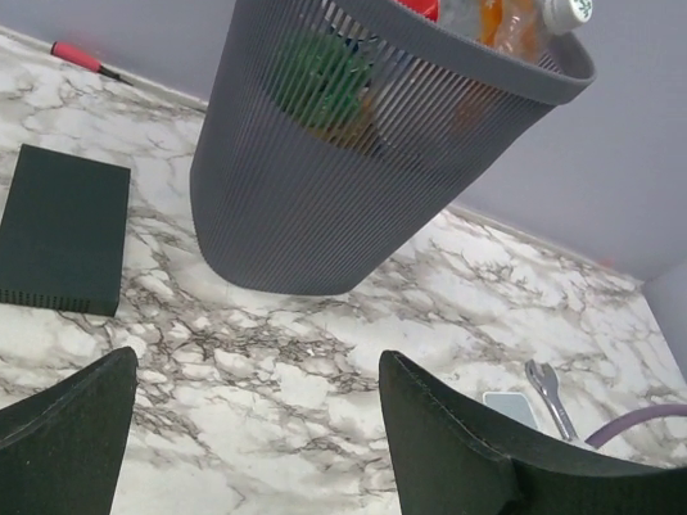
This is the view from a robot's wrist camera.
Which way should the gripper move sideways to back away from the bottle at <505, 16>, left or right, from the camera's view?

left

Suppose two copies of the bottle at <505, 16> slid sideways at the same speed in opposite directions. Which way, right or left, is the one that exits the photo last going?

left

